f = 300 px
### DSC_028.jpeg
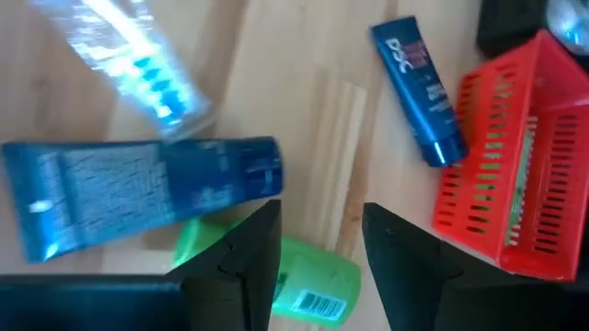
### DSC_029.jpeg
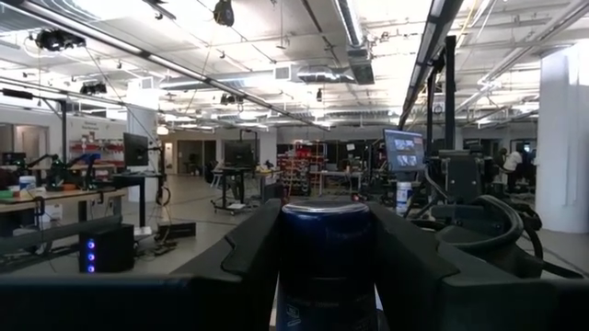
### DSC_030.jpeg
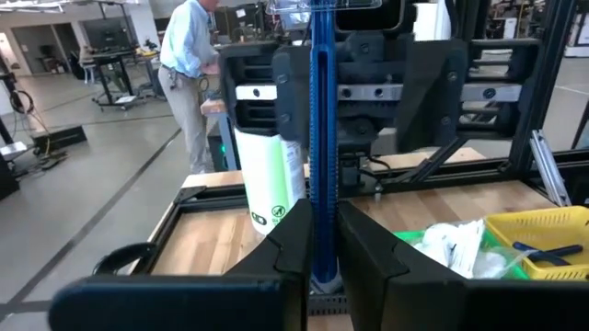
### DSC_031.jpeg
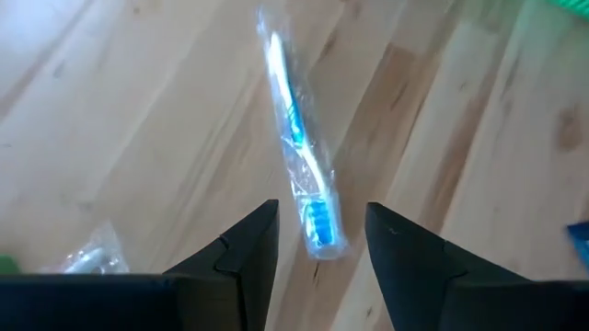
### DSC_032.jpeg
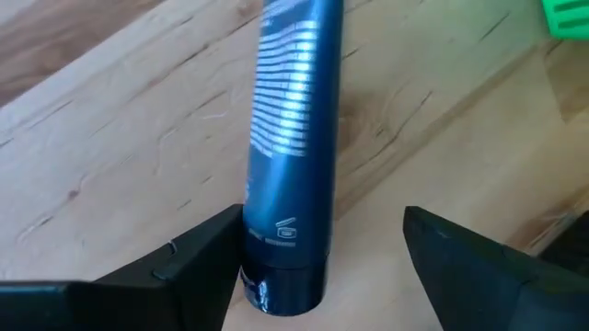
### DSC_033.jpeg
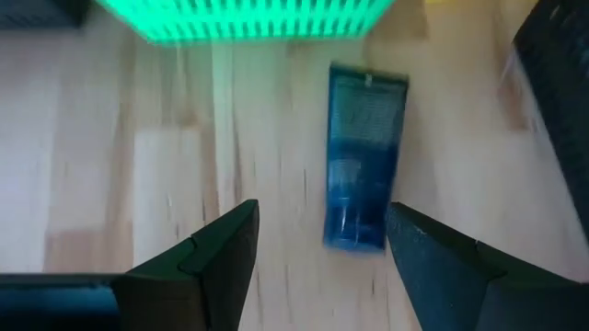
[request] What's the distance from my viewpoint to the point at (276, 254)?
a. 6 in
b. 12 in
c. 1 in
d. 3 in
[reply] a
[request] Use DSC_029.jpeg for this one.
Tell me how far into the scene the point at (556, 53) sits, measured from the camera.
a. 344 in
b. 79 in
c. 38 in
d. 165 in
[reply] d
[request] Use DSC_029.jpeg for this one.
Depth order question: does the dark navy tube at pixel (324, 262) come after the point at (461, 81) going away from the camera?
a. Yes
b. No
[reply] b
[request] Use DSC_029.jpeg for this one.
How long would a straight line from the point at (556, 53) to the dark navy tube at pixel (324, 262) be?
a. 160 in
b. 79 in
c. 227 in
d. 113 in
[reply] c
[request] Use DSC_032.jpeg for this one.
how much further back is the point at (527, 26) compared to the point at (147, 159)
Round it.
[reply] 1 in
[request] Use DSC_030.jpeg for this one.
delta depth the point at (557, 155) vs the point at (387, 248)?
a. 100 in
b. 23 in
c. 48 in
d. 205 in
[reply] b
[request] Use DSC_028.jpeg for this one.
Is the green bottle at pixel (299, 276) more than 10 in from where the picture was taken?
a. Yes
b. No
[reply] b
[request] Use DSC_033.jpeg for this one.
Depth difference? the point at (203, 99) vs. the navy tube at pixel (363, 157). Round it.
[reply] 1 in
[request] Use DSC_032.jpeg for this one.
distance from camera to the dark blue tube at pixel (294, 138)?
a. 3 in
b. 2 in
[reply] a
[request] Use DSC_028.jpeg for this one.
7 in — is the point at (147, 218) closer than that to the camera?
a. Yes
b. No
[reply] a
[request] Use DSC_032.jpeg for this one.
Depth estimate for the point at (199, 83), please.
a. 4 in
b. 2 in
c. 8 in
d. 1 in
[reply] a
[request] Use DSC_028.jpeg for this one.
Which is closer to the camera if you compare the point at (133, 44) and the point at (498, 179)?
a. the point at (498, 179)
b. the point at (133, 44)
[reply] b
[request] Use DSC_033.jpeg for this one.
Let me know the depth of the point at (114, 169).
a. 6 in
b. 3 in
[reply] a
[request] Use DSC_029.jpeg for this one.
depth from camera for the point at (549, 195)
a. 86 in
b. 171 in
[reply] b
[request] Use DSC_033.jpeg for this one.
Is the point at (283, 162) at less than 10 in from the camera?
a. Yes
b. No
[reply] a
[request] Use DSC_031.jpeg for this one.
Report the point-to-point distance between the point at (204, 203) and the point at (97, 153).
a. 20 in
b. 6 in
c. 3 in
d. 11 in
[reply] c
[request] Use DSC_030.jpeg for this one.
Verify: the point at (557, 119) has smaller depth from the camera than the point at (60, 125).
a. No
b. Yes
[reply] b
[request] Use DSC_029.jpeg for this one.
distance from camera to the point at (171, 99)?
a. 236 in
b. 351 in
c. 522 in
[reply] a
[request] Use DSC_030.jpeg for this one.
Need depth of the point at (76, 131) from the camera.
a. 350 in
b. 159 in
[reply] b
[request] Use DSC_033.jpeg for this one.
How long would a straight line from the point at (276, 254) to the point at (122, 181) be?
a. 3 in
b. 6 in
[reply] a
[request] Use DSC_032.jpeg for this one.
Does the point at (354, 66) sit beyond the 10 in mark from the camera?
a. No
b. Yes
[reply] a
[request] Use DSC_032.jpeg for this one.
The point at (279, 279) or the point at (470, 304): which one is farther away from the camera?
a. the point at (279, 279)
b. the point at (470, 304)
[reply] a
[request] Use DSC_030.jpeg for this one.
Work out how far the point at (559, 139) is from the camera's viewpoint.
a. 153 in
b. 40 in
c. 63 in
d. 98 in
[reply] d
